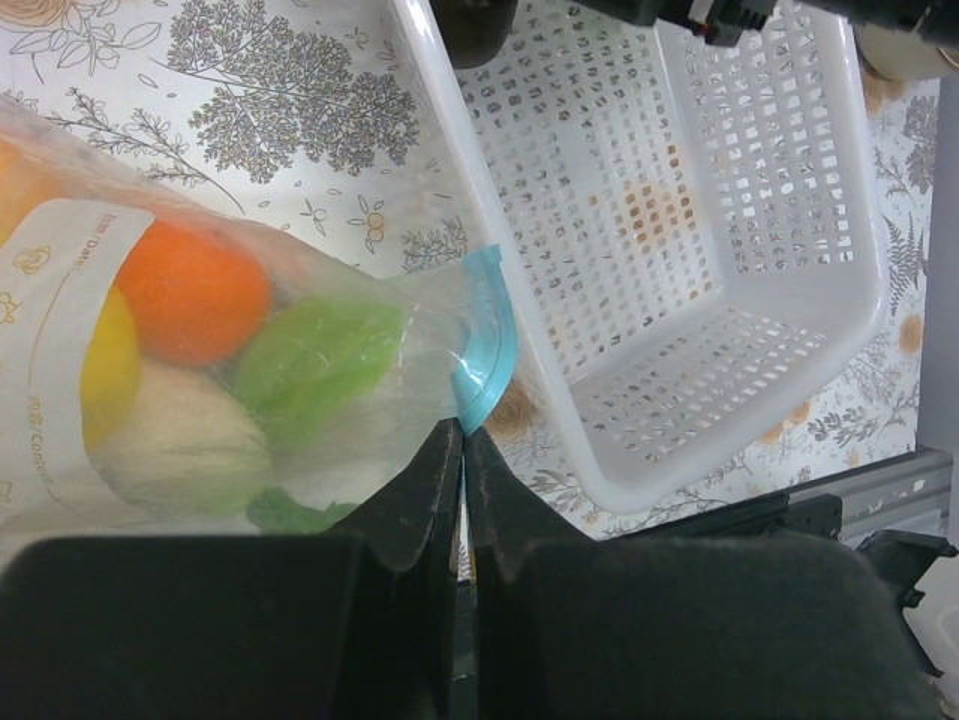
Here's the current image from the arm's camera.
1. Length of the yellow toy fruit located at 111,363?
0.062 meters
2. Could you work out the distance between the orange ball located at 195,288 and the yellow toy fruit located at 111,363?
0.045 meters
